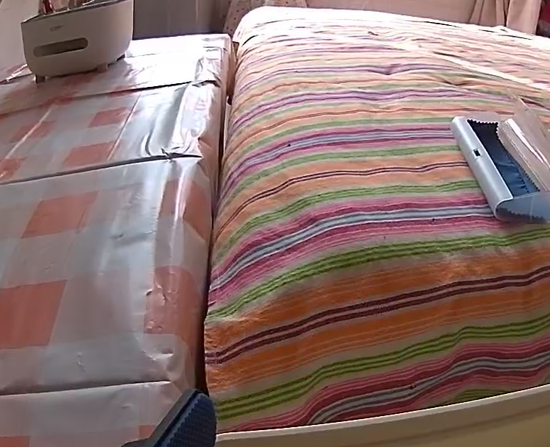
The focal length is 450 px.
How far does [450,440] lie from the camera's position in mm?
166

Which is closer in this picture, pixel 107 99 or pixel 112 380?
pixel 112 380

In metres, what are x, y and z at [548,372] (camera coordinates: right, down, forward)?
(0.190, 0.106, 0.266)

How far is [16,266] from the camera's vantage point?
276mm

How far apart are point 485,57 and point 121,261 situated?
0.831 meters

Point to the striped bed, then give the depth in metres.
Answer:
[465,266], 0.257 metres

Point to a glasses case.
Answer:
[516,166]

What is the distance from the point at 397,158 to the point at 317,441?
269 mm

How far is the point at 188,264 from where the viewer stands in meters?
0.281

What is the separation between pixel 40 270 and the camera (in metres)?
0.271

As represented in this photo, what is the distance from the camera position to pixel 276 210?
12.96 inches

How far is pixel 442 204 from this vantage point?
309mm

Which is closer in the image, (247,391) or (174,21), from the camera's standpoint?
(247,391)

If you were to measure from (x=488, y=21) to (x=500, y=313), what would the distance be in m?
2.686

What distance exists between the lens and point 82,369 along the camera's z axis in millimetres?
203

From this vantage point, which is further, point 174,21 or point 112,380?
point 174,21

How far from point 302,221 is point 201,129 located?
20.4 centimetres

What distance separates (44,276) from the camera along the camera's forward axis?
26.6 cm

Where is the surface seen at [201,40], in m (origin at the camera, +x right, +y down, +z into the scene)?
(-0.168, -0.373, 0.880)
